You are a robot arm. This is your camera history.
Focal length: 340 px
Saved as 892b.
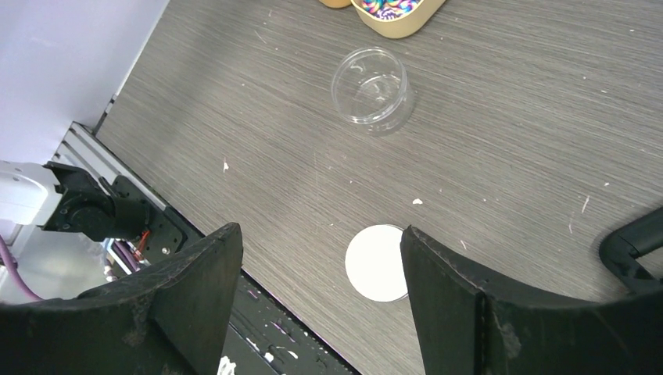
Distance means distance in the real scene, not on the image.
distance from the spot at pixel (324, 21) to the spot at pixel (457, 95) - 22.0 cm.
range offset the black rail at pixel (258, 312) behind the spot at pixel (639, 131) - 12.3 cm.
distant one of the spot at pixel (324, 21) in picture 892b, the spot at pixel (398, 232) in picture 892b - The spot at pixel (324, 21) in picture 892b.
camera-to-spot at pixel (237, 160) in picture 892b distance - 48.8 cm.
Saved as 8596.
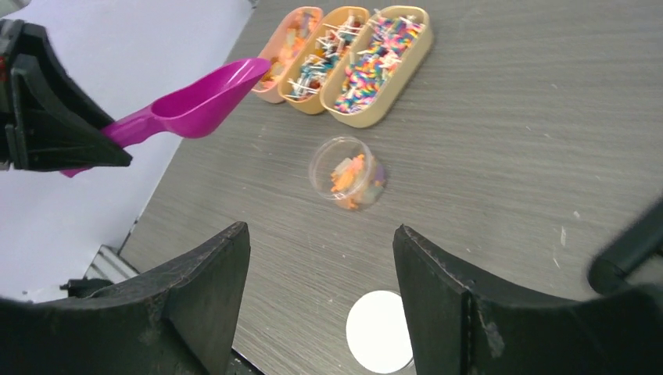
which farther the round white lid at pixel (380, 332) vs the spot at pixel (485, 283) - The round white lid at pixel (380, 332).
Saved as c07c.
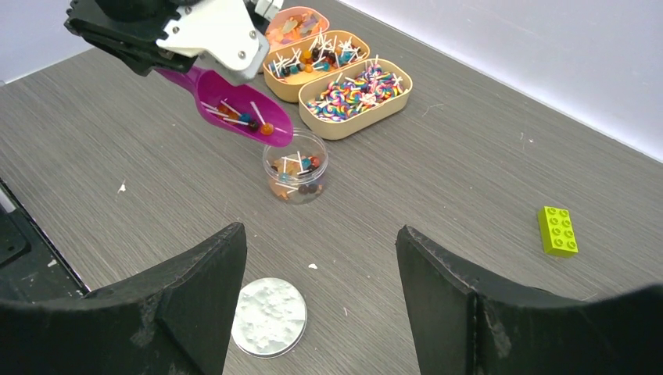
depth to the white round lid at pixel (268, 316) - 36.3 cm.
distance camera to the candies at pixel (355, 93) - 54.8 cm.
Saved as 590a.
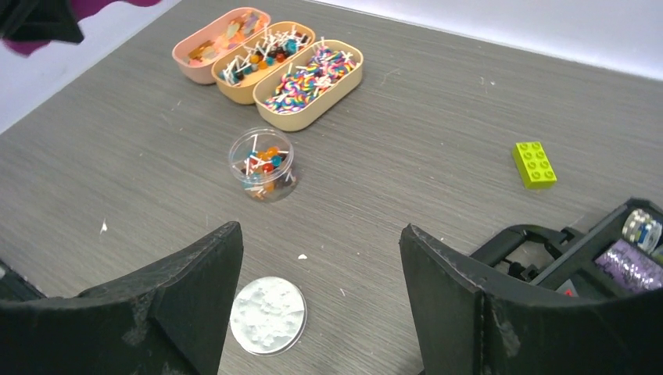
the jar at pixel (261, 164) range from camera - 45.3 cm.
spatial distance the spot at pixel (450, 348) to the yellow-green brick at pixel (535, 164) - 42.1 cm.
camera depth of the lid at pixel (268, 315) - 36.7 cm.
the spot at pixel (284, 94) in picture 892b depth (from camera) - 47.6 cm.
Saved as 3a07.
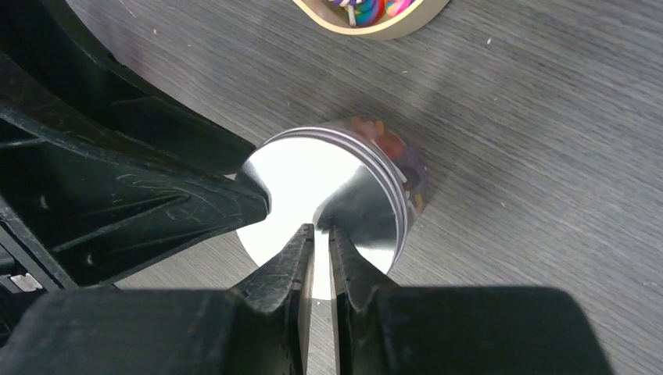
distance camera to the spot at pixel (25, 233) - 11.0 cm.
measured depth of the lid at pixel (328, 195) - 14.4 cm.
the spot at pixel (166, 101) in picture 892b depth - 57.5 cm.
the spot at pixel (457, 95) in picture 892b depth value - 37.7 cm.
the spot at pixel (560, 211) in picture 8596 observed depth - 32.5 cm.
